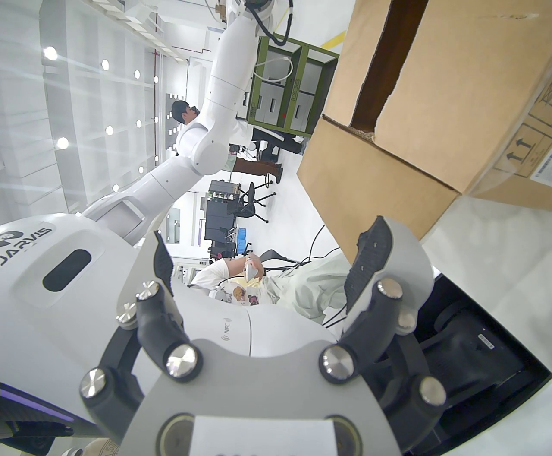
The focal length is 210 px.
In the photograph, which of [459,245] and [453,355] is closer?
[459,245]

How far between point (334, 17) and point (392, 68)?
8.143ft

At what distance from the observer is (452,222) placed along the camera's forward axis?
0.292 meters

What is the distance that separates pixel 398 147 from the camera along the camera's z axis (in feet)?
0.643

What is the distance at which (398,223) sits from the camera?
91 mm

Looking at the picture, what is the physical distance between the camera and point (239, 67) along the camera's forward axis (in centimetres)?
42.9

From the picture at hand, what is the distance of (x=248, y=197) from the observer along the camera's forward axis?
3799 millimetres

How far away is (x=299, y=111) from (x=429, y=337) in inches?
74.55

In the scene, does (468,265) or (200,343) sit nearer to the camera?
(200,343)

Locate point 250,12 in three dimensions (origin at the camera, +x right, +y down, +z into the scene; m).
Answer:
(-0.032, -0.382, 0.351)

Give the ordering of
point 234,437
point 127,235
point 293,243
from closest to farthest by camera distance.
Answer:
1. point 234,437
2. point 127,235
3. point 293,243

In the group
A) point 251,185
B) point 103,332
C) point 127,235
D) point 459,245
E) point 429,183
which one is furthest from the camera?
point 251,185

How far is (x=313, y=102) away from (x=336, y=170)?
6.163 ft

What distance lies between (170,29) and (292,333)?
305.76 inches

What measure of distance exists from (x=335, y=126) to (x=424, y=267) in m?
0.307

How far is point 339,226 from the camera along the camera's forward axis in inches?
10.91

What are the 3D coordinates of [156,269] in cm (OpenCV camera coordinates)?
(-5.1, 2.2, 9.3)

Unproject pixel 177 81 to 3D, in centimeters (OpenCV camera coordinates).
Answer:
(-267.6, -410.2, 584.3)

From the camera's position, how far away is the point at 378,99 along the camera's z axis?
0.877 ft

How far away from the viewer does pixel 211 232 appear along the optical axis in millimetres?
4961

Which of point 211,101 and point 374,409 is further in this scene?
point 211,101

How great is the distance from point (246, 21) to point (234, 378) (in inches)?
21.05

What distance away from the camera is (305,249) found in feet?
7.055
